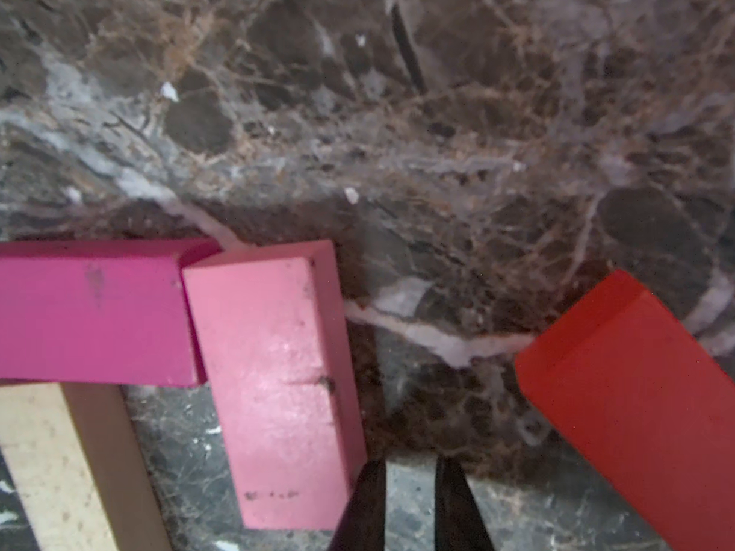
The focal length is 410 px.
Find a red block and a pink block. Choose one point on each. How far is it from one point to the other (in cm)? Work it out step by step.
Red block: at (678, 432), depth ≈ 7.7 cm
Pink block: at (285, 382), depth ≈ 8.6 cm
Offset across the image ≈ 7.8 cm
Depth offset = 8.6 − 7.7 = 0.9 cm
Distance = √(offset across the image² + depth offset²) = √(7.8² + 0.9²) = 7.9 cm
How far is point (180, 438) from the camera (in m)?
0.112
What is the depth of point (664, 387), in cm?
7.5
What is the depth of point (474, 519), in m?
0.074
